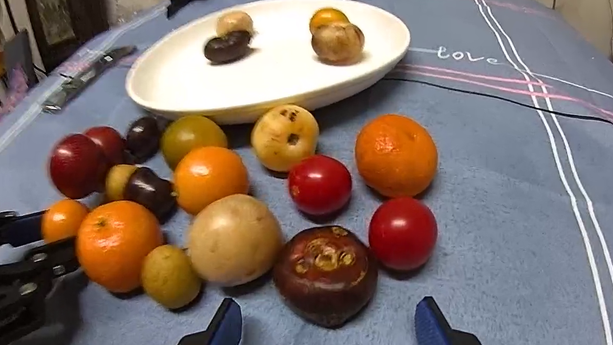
Which side of centre, left or right, is the only one the dark red fruit @ column 402, row 227 is present in?
right
The dark red fruit @ column 402, row 227 would fall on which page of a book spread, right or left, if the image is printed mirrored?
left
Suppose another picture is butted against this photo's right edge. Is the white plate @ column 172, row 80 nearer that shared border than the opposite edge?
no
Which vertical line of a 3x3 composition grid lies farther from the white plate @ column 172, row 80: left or right?
right
